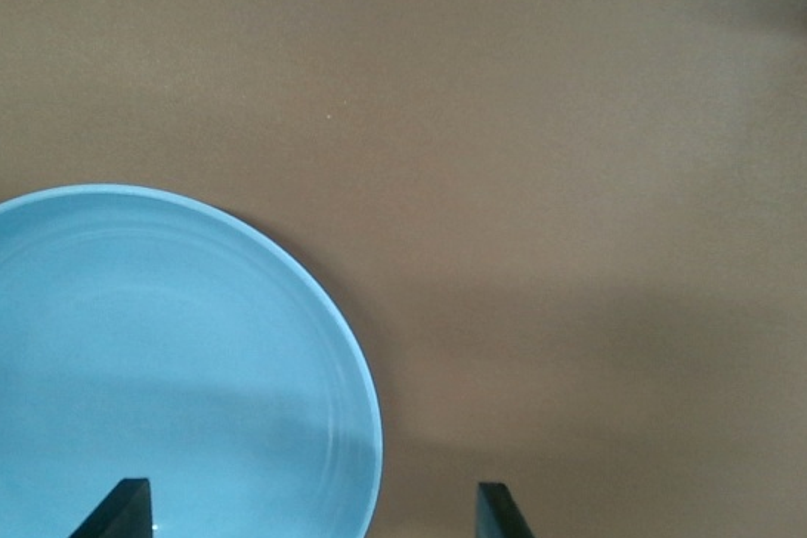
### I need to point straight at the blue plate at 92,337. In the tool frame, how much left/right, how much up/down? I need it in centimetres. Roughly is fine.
Left 10 centimetres / up 3 centimetres.

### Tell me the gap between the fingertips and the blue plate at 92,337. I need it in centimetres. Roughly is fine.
Approximately 12 centimetres.

